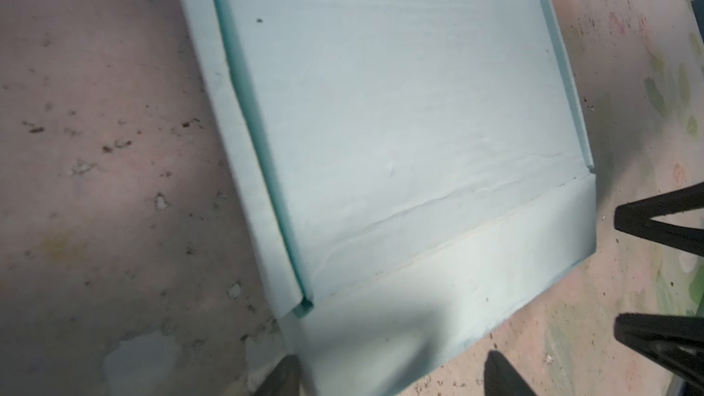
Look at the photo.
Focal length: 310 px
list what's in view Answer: Pale blue cardboard box or lid, worn stained surface, black gripper parts
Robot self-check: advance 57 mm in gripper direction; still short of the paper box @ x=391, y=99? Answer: no
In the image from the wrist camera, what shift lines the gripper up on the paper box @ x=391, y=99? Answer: right by 2 mm, then up by 65 mm
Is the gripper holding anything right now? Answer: Nothing visible in its grip
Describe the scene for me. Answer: A pale blue, open cardboard box or lid with folded edges lies on a worn, pinkish surface with chips and stains. Black gripper parts poke in at the right and bottom edges. Some greenish and reddish marks show on the surface at the right.
